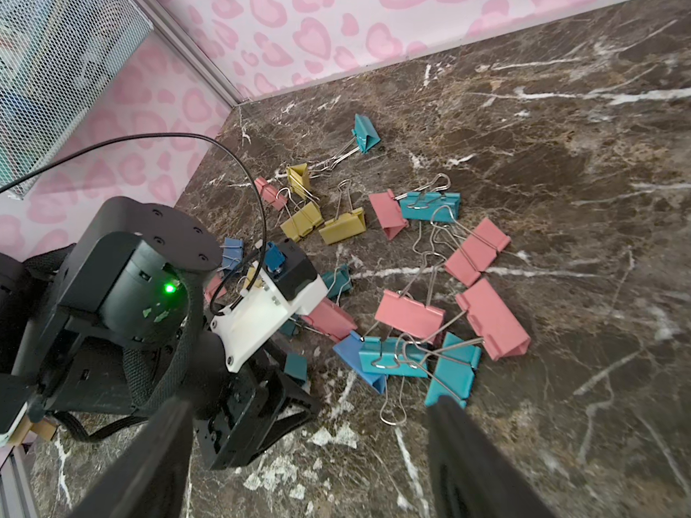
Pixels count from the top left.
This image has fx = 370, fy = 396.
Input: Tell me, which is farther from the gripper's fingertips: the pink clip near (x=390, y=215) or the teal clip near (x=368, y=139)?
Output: the teal clip
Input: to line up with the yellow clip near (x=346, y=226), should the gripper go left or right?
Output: right
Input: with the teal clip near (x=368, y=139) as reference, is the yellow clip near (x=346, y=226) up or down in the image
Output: down
